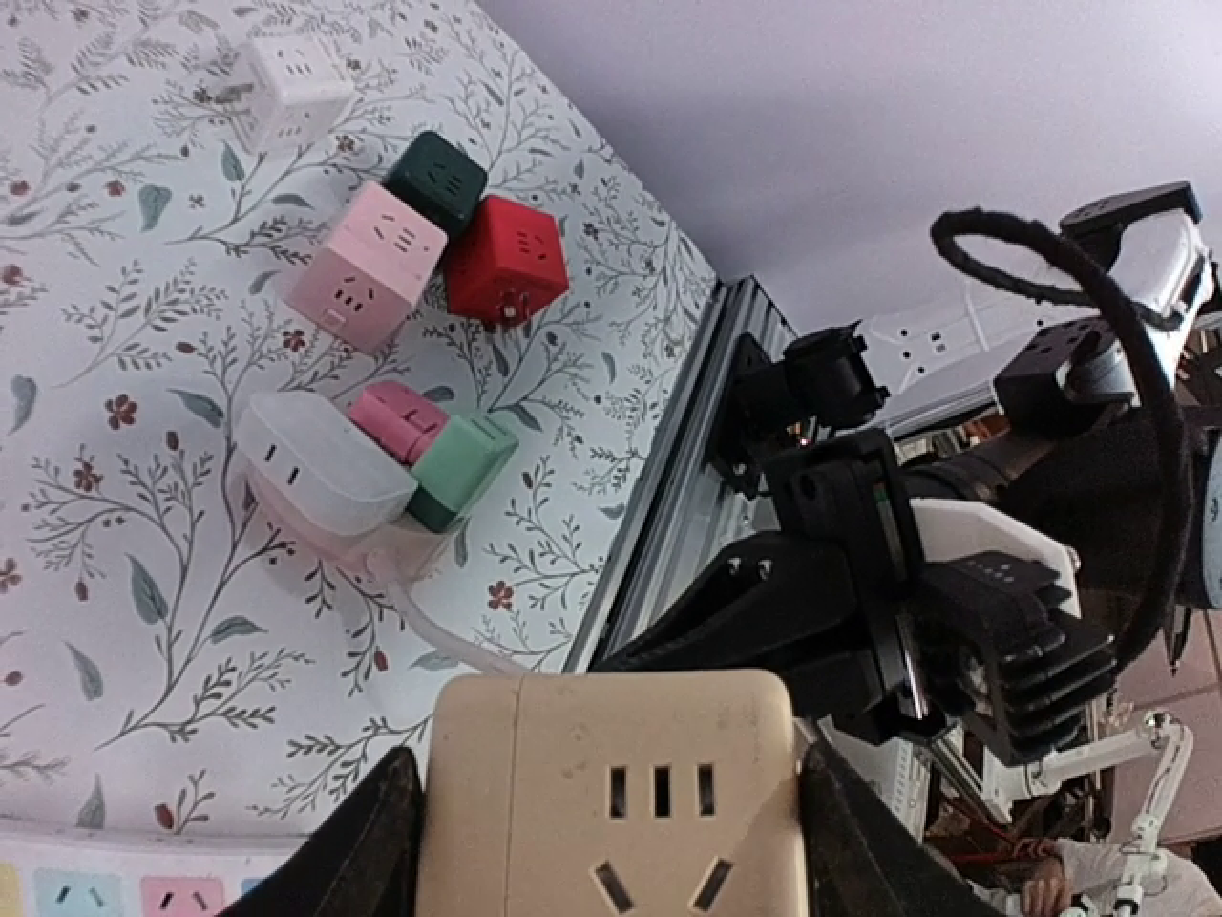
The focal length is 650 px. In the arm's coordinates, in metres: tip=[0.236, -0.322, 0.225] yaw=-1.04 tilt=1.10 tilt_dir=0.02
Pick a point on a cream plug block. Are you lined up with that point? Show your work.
Cream plug block: pixel (611, 793)
Where the gripper would land if it went straight down: (606, 787)
Offset right in the picture ≈ -0.007 m
Offset up in the picture ≈ 0.000 m
Picture right, in the arm's axes = (cos(yaw), sin(yaw)) = (cos(-1.04), sin(-1.04)) = (0.506, -0.862)
Picture up, in the arm's axes = (-sin(yaw), cos(yaw)) = (0.862, 0.506)
Move = offset right × picture right + offset up × picture up = -0.007 × (0.506, -0.862) + 0.000 × (0.862, 0.506) = (-0.004, 0.006) m
Target = tip + move = (0.236, -0.322) + (-0.004, 0.006) = (0.232, -0.316) m
Length of the move = √((-0.004)² + 0.006²) = 0.007 m
Lined up (within 0.02 m)? 0.007 < 0.02, so yes
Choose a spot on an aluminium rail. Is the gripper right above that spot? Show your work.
Aluminium rail: pixel (669, 516)
Where the gripper would land if it went straight down: (606, 787)
Offset right in the picture ≈ 0.286 m
Offset up in the picture ≈ 0.182 m
Picture right, in the arm's axes = (cos(yaw), sin(yaw)) = (cos(-1.04), sin(-1.04)) = (0.506, -0.862)
Picture up, in the arm's axes = (-sin(yaw), cos(yaw)) = (0.862, 0.506)
Move = offset right × picture right + offset up × picture up = 0.286 × (0.506, -0.862) + 0.182 × (0.862, 0.506) = (0.302, -0.154) m
Target = tip + move = (0.236, -0.322) + (0.302, -0.154) = (0.538, -0.476) m
Length of the move = √(0.302² + (-0.154)²) = 0.339 m
Lined up (within 0.02 m)? 0.339 ≥ 0.02, so no
